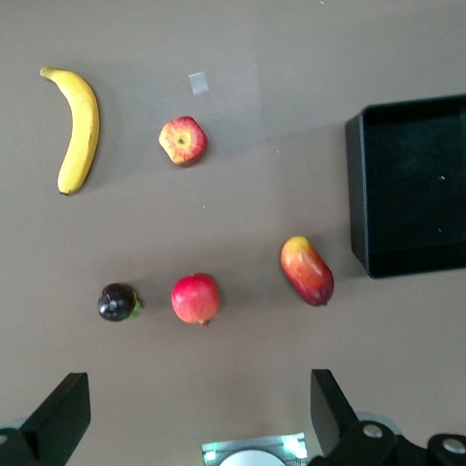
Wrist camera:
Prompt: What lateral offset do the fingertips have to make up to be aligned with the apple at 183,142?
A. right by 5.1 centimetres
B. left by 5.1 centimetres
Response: B

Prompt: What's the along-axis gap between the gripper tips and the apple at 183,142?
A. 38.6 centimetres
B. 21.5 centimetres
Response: A

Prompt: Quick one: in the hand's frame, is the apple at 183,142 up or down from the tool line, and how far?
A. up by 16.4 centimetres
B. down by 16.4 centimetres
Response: A

